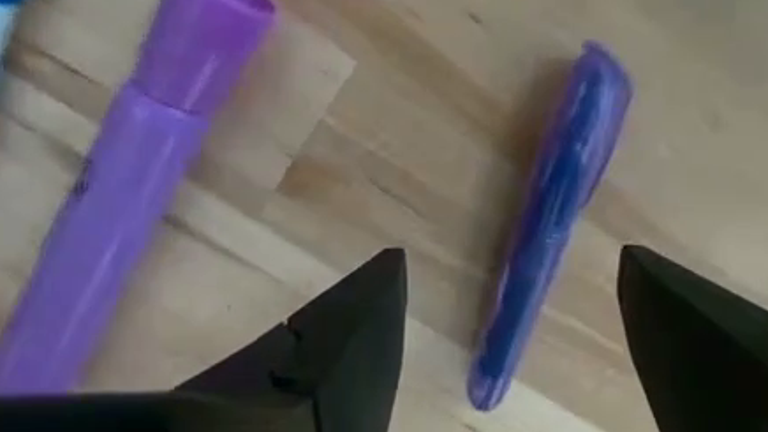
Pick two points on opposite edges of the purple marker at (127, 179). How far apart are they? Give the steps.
Real span ≈ 1.8 cm
Edge pixels: (86, 160), (169, 200)
Apparent span = √((169 - 86)² + (200 - 160)²) = 92 px
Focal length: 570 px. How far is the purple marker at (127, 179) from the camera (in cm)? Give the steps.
Depth = focal length · real span / apparent span = 570 · 1.8 / 92 = 11.2 cm
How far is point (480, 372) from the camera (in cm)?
14.0
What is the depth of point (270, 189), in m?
0.127
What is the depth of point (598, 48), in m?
0.115
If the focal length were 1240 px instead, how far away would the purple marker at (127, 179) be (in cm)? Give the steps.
Depth = focal length · real span / apparent span = 1240 · 1.8 / 92 = 24.3 cm
